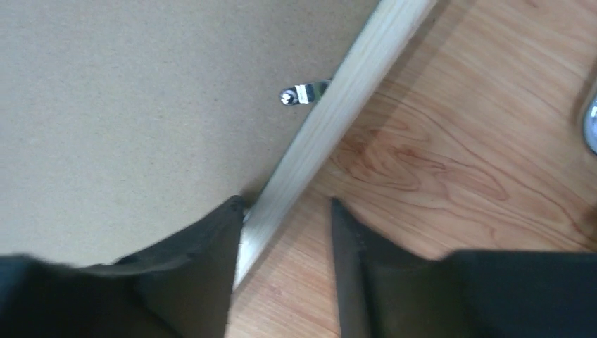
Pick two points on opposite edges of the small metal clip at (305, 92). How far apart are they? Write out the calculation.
Real size: about 2.0 cm
Opposite edges: (279, 98), (325, 89)
Size in pixels = sqrt((325 - 279)^2 + (98 - 89)^2) = 47 px
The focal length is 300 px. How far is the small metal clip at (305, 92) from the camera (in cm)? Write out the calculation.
Depth = focal length * real size / size in pixels = 300 * 2.0 / 47 = 12.8 cm
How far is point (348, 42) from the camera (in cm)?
11.9
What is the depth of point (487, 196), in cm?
13.5
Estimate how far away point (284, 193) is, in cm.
14.5
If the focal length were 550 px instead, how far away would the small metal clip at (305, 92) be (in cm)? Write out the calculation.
Depth = focal length * real size / size in pixels = 550 * 2.0 / 47 = 23.4 cm
